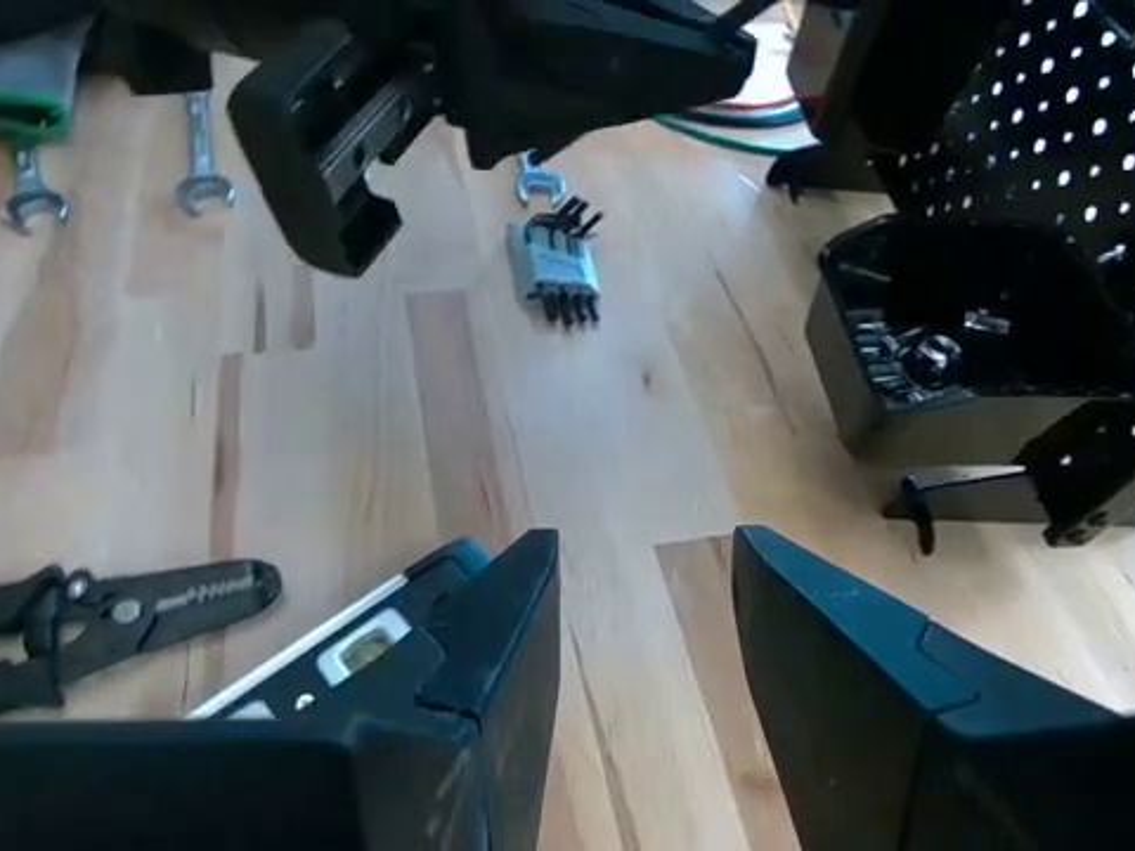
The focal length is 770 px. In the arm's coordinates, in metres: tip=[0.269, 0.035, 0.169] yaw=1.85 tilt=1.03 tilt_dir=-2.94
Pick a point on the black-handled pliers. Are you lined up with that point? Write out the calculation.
Black-handled pliers: at (135, 613)
Spot straight below the gripper: (538, 822)
Error right in the image ≈ -0.145 m
Error up in the image ≈ 0.059 m
Image right, in the arm's axes = (cos(yaw), sin(yaw)) = (cos(1.85), sin(1.85)) = (-0.276, 0.961)
Image up, in the arm's axes = (-sin(yaw), cos(yaw)) = (-0.961, -0.276)
Move = error right × image right + error up × image up = -0.145 × (-0.276, 0.961) + 0.059 × (-0.961, -0.276) = (-0.017, -0.156) m
Target = tip + move = (0.269, 0.035) + (-0.017, -0.156) = (0.252, -0.121) m
Length of the move = √((-0.017)² + (-0.156)²) = 0.157 m
Lined up (within 0.02 m)? 0.157 ≥ 0.02, so no
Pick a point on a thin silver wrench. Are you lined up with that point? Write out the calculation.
Thin silver wrench: at (204, 185)
Spot straight below the gripper: (538, 822)
Error right in the image ≈ -0.195 m
Error up in the image ≈ 0.304 m
Image right, in the arm's axes = (cos(yaw), sin(yaw)) = (cos(1.85), sin(1.85)) = (-0.276, 0.961)
Image up, in the arm's axes = (-sin(yaw), cos(yaw)) = (-0.961, -0.276)
Move = error right × image right + error up × image up = -0.195 × (-0.276, 0.961) + 0.304 × (-0.961, -0.276) = (-0.238, -0.271) m
Target = tip + move = (0.269, 0.035) + (-0.238, -0.271) = (0.031, -0.236) m
Length of the move = √((-0.238)² + (-0.271)²) = 0.361 m
Lined up (within 0.02 m)? 0.361 ≥ 0.02, so no
